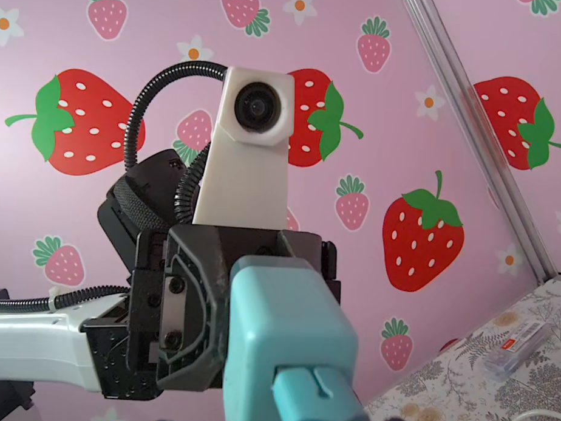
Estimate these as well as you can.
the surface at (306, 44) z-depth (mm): 758
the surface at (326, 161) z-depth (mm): 769
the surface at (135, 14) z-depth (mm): 712
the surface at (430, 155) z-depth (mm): 798
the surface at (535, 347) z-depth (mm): 621
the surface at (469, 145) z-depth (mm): 807
